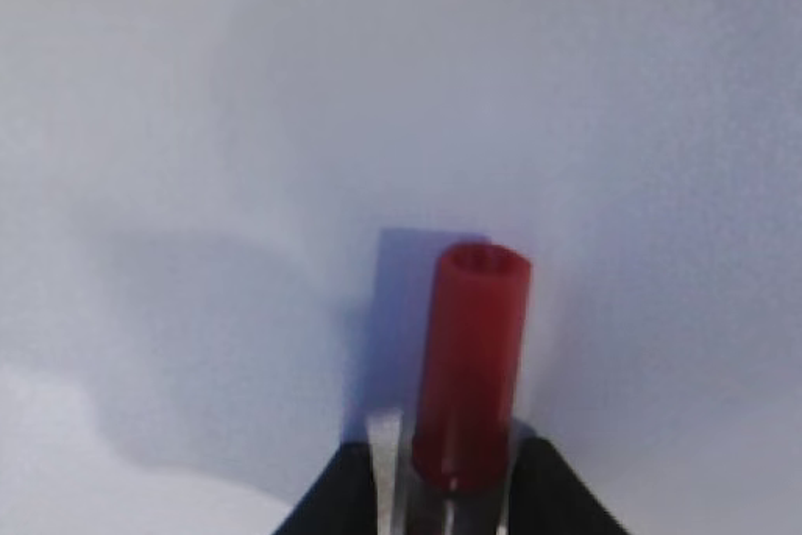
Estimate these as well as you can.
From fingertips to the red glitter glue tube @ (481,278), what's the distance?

roughly 4.1 cm

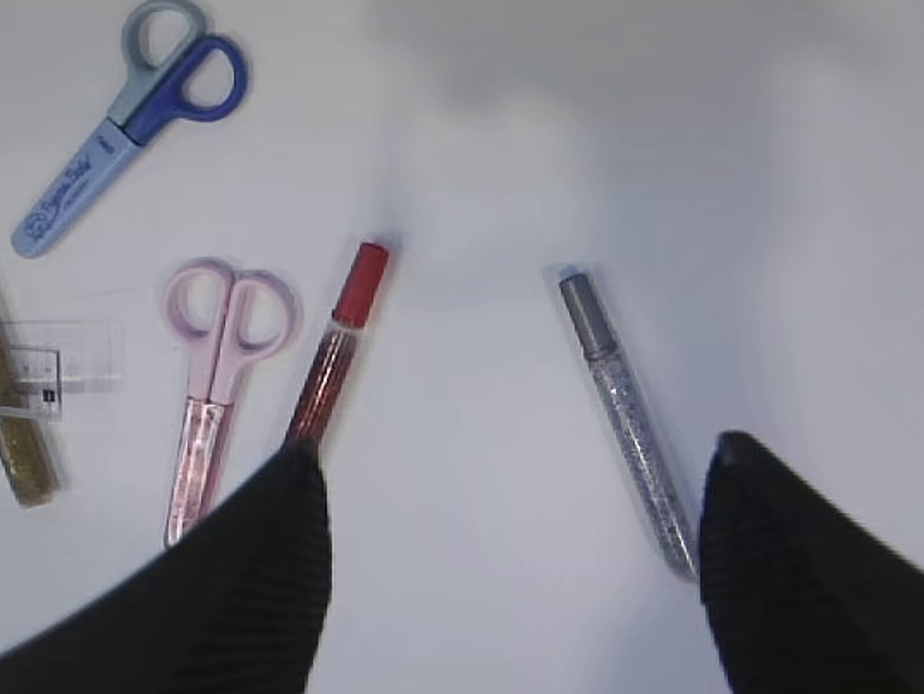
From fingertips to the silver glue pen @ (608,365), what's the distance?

roughly 20.6 cm

